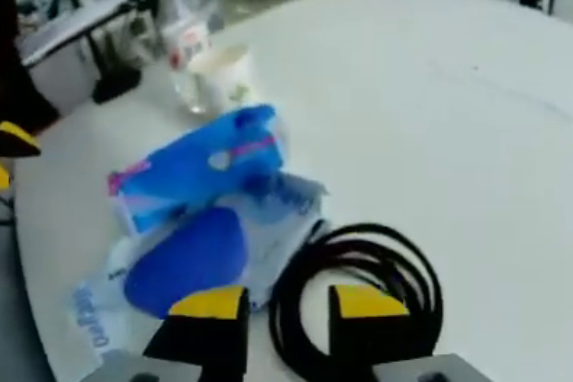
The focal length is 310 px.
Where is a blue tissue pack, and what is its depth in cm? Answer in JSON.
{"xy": [213, 160], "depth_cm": 22.6}
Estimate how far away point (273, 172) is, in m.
0.234
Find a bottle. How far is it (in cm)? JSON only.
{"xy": [184, 34], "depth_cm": 31.4}
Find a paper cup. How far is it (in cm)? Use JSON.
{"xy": [224, 73], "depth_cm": 29.1}
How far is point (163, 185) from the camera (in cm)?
21.3
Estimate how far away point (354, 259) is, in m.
0.191
